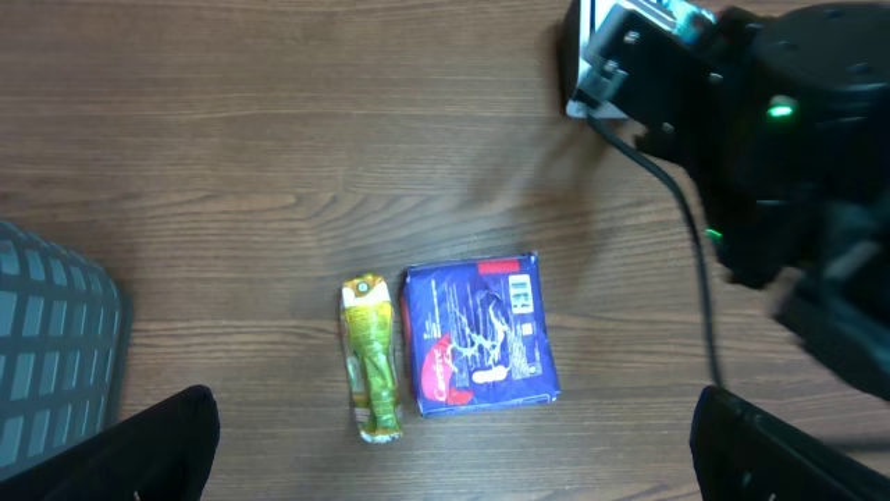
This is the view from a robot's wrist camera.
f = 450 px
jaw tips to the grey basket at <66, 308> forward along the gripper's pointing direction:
19 cm
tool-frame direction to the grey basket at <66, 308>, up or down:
down
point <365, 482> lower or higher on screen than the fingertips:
lower
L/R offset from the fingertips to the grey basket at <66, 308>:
left by 27 cm
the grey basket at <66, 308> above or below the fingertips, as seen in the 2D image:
above
